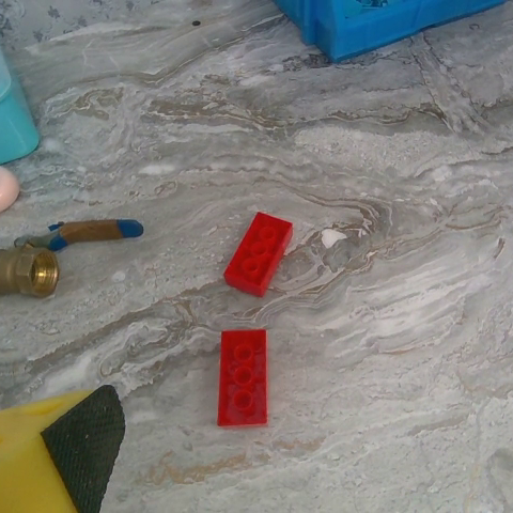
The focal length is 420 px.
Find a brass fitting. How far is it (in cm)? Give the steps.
Position in the image: (27, 271)
Edge pixels: (13, 248), (13, 293)
Size in the image = 293 - 248 = 45 px
True size ≈ 3.4 cm
Depth = focal length × true size / size in the image = 420 × 3.4 / 45 = 31.7 cm
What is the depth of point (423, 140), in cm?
43.1
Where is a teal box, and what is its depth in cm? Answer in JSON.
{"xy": [3, 134], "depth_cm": 36.5}
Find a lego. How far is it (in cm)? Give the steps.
Position in the image: (250, 271)
Edge pixels: (240, 290), (276, 218)
Size in the image = √((276 - 240)² + (290 - 218)²) = 80 px
True size ≈ 6.6 cm
Depth = focal length × true size / size in the image = 420 × 6.6 / 80 = 34.6 cm
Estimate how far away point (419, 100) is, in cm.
46.0
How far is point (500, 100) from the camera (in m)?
0.466
